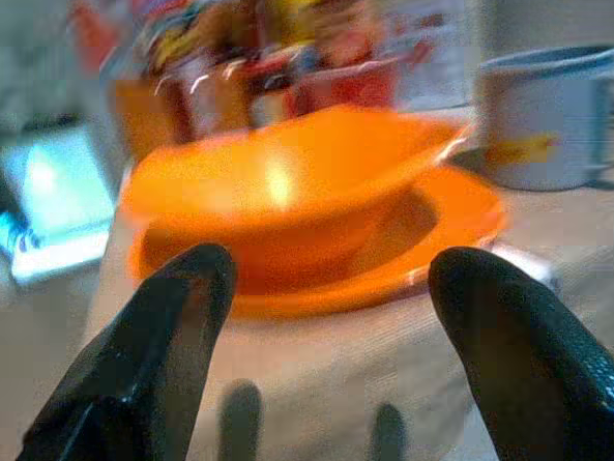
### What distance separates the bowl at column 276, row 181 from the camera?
281 millimeters

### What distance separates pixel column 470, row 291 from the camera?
88 millimeters

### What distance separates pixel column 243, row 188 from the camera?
273 millimeters

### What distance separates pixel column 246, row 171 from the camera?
281 millimeters

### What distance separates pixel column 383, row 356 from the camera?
177 millimeters

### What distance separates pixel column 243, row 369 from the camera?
175 millimeters

